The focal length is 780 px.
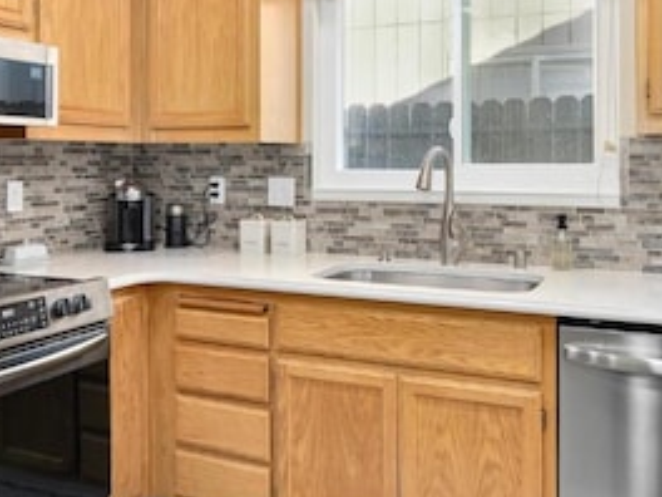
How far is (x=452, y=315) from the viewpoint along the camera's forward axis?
7.57 feet

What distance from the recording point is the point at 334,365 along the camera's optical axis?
8.20 feet

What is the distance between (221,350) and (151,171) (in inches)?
45.8

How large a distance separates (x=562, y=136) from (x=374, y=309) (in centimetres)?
102

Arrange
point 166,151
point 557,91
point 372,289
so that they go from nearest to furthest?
point 372,289, point 557,91, point 166,151

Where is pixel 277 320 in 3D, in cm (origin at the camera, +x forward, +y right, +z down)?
(258, -17, 22)

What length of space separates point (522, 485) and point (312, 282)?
85 centimetres

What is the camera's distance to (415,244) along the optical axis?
3.04 metres

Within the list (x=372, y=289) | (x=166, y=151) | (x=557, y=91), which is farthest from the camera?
(x=166, y=151)

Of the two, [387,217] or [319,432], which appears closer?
[319,432]

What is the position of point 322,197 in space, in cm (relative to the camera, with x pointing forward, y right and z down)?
(321, -3, -22)

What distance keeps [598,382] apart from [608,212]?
2.62 ft

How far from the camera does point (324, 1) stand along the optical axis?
3.17 meters

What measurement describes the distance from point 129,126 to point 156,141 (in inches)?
5.6

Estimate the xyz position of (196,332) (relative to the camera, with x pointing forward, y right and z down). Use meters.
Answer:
(2.72, -0.46, 0.28)

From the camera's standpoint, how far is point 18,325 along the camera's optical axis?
7.04 feet

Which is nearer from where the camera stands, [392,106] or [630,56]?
[630,56]

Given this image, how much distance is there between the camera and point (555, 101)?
9.34ft

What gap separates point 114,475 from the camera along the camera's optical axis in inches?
105

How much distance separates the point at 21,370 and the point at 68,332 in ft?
0.68

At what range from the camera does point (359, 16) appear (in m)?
3.15

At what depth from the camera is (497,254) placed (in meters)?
2.89

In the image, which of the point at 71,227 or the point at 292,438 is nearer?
the point at 292,438
